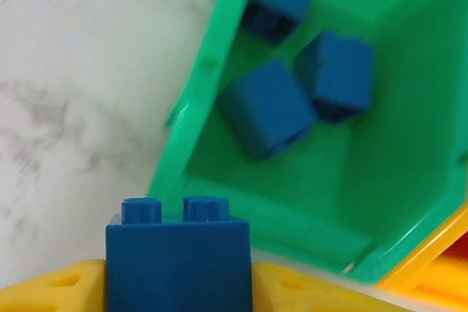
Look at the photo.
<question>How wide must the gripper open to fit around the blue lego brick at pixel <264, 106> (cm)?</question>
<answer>4.1 cm</answer>
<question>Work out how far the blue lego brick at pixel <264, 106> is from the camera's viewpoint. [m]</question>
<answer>0.196 m</answer>
